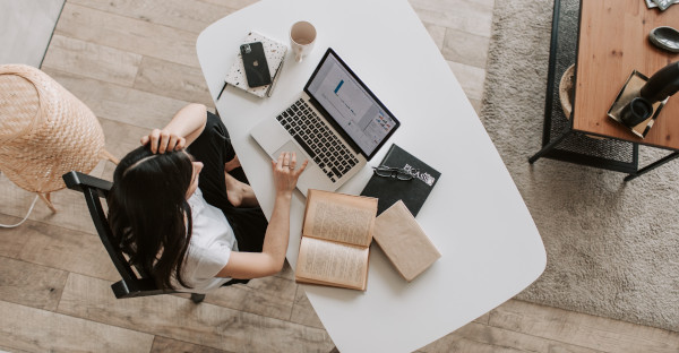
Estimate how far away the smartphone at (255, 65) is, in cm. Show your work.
Opposite edges: (250, 42), (260, 87)
Actual size parallel to the image plane: about 13.8 cm
Size in the image = sqrt((260 - 250)^2 + (87 - 42)^2) = 46 px
Focal length: about 440 px
Distance from the camera = focal length * actual size / size in the image = 440 * 13.8 / 46 = 132.0 cm
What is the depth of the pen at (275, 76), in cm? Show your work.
Opposite edges: (283, 58), (267, 97)
Actual size parallel to the image plane: about 12.8 cm
Size in the image = sqrt((283 - 267)^2 + (97 - 58)^2) = 42 px
Distance from the camera = focal length * actual size / size in the image = 440 * 12.8 / 42 = 134.1 cm
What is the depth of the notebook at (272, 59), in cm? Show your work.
Opposite edges: (269, 36), (246, 92)
Actual size parallel to the image plane: about 18.0 cm
Size in the image = sqrt((269 - 246)^2 + (92 - 36)^2) = 61 px
Distance from the camera = focal length * actual size / size in the image = 440 * 18.0 / 61 = 129.8 cm
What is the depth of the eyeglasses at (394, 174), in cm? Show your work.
Opposite edges: (373, 169), (415, 176)
Actual size parallel to the image plane: about 12.3 cm
Size in the image = sqrt((415 - 373)^2 + (176 - 169)^2) = 43 px
Distance from the camera = focal length * actual size / size in the image = 440 * 12.3 / 43 = 125.9 cm
